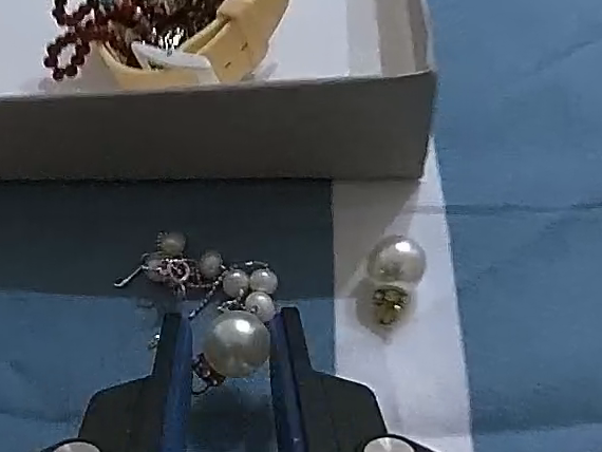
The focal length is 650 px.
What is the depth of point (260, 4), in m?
0.18
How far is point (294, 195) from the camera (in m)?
0.16
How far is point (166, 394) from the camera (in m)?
0.10
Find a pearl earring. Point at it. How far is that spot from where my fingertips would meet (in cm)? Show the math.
Where the fingertips would meet: at (237, 348), depth ≈ 12.9 cm
Pearl earring: at (393, 262), depth ≈ 13.7 cm
Forward = object depth − fingertip depth = 13.7 − 12.9 = 0.8 cm
Right of the fingertips ≈ 3.4 cm
Down from the fingertips ≈ -1.6 cm
Total distance = √(forward² + right² + down²) = √(0.8² + 3.4² + (-1.6)²) = 3.8 cm
